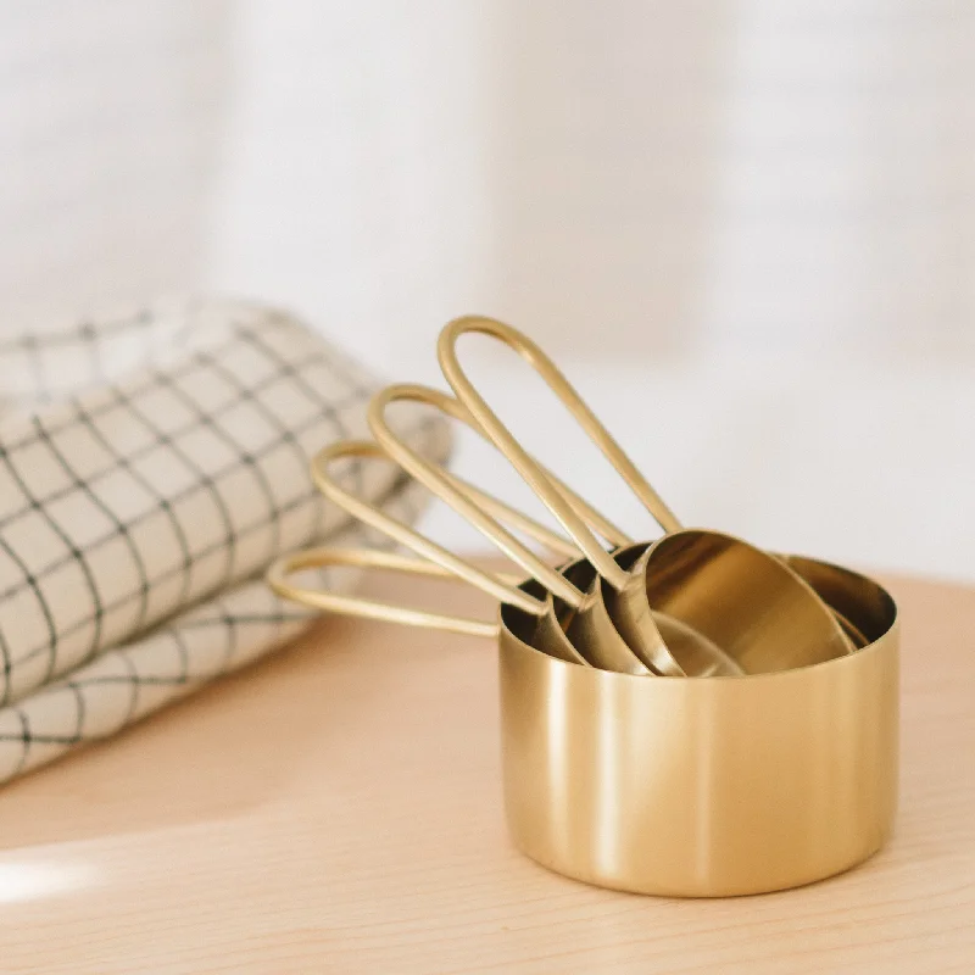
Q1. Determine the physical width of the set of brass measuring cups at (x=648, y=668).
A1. Around 8 centimeters

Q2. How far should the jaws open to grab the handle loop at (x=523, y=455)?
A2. Around 2 centimeters

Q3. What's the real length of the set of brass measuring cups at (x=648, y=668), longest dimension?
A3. Around 14 centimeters

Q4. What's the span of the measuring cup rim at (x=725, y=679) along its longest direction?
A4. Around 8 centimeters

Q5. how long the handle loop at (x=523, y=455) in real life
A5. Around 7 centimeters

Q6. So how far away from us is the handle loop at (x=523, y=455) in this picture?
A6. Around 48 centimeters

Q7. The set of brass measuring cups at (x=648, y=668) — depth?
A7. Around 49 centimeters

